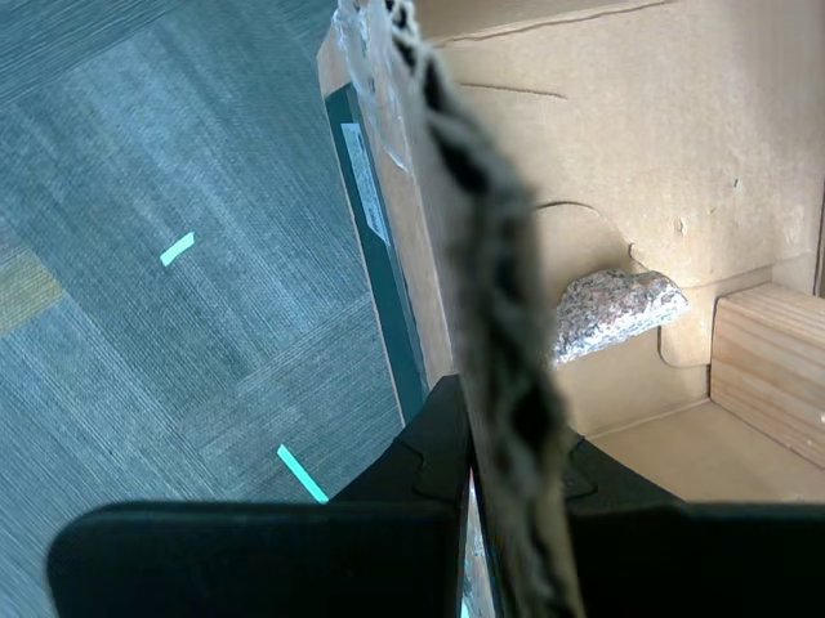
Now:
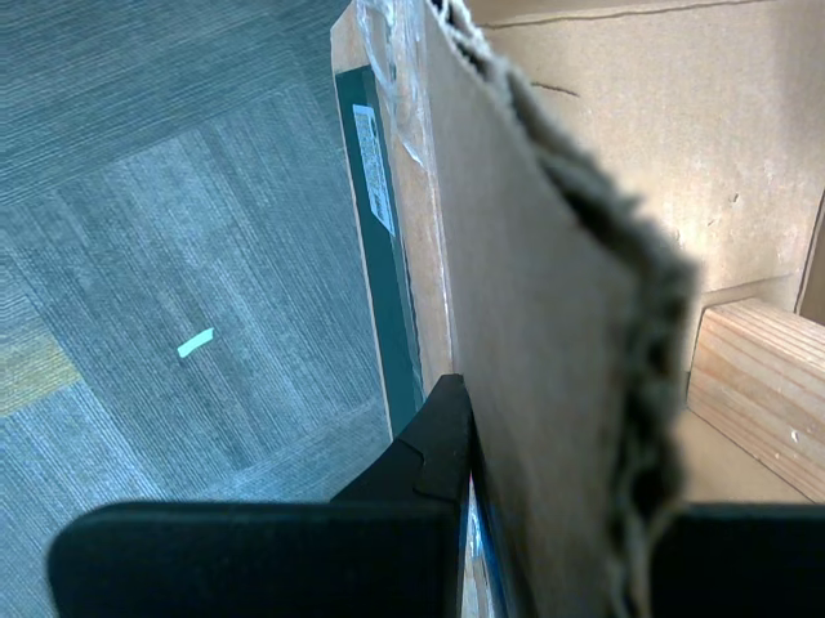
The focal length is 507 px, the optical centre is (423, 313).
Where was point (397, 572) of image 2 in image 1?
on the gripper
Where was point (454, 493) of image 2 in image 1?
on the gripper
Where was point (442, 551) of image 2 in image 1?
on the gripper
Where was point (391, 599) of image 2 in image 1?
on the gripper
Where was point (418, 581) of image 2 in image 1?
on the gripper
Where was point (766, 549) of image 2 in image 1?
on the gripper
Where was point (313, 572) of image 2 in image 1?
on the gripper
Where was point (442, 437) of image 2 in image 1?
on the gripper
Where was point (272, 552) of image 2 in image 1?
on the gripper
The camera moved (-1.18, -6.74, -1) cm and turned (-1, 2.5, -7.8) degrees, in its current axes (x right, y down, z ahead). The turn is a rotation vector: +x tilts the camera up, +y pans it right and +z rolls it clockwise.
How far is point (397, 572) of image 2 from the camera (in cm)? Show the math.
Match in image 1: it moves with the camera, so can't triangulate
Depth ≈ 3.5 cm
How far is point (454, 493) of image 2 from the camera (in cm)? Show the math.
Match in image 1: it moves with the camera, so can't triangulate
Depth ≈ 5.8 cm
